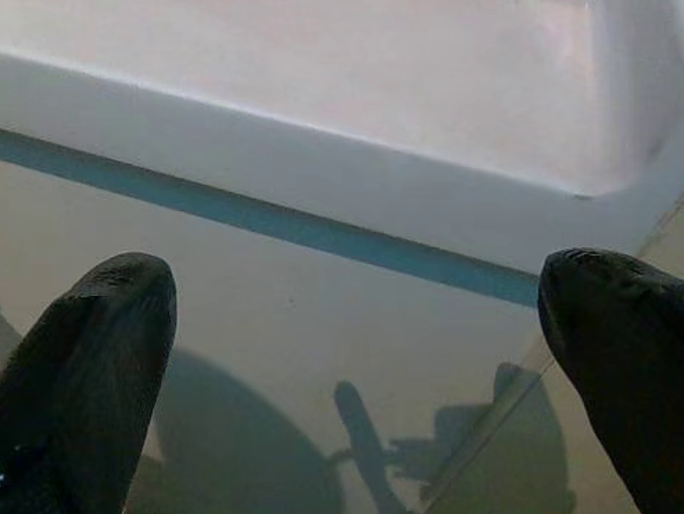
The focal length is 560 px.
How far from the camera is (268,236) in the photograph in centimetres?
20.4

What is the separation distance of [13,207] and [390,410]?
199mm

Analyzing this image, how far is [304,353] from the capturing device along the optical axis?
0.863 ft

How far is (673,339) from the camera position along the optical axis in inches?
2.85

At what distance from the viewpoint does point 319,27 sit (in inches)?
7.45

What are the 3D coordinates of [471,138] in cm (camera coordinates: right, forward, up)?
(3.5, 15.5, 3.3)

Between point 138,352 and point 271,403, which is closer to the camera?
point 138,352

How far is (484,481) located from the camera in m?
0.304

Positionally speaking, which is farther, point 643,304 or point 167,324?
point 167,324

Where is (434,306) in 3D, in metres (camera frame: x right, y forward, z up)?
(0.033, 0.206, -0.018)

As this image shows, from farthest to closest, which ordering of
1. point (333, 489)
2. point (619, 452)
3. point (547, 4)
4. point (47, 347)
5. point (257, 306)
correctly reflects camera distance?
point (333, 489)
point (257, 306)
point (547, 4)
point (619, 452)
point (47, 347)

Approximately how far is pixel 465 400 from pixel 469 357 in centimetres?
3.5

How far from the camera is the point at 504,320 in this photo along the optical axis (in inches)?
7.87

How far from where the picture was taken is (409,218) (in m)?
0.166

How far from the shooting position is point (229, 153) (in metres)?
0.169

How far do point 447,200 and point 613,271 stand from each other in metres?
0.073

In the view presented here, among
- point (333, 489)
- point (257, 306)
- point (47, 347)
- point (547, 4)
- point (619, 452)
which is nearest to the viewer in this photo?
point (47, 347)

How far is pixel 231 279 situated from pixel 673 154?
0.163 m

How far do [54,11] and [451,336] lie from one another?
0.184m

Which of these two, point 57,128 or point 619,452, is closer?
point 619,452

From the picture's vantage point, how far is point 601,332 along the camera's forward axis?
88mm

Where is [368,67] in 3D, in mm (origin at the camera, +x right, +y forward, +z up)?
(8, 175, 60)

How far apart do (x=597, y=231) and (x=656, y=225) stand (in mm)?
14
